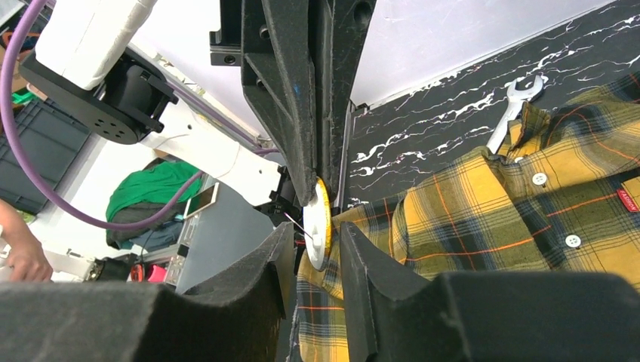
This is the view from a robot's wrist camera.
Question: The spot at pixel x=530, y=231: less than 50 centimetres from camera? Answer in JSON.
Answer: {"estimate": true}

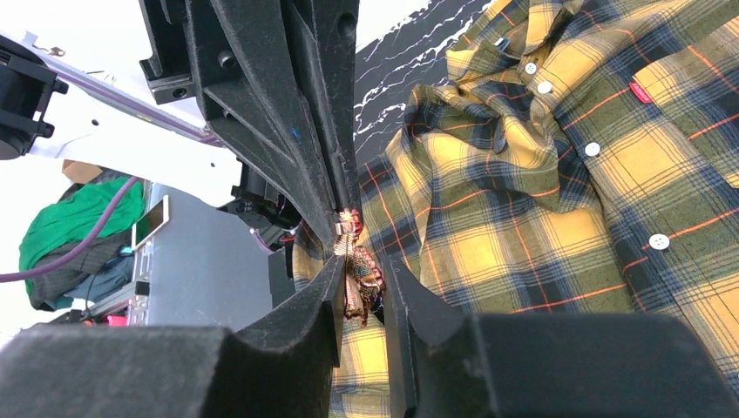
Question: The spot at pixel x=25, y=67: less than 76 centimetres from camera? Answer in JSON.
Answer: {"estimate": true}

